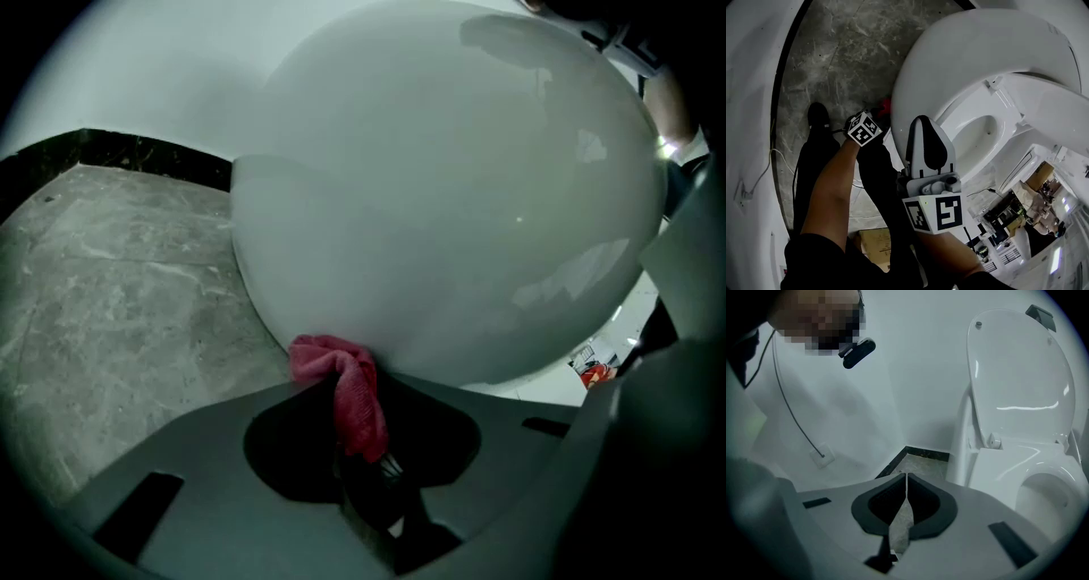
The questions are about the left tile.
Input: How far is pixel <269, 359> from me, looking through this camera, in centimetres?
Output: 19.3 cm
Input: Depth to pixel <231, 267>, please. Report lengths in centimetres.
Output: 25.2 cm
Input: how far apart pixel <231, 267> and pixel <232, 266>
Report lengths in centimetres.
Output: 0.4 cm
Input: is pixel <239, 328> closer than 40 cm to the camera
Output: Yes
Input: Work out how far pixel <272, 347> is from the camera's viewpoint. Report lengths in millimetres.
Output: 206 mm
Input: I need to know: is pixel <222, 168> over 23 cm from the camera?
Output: Yes
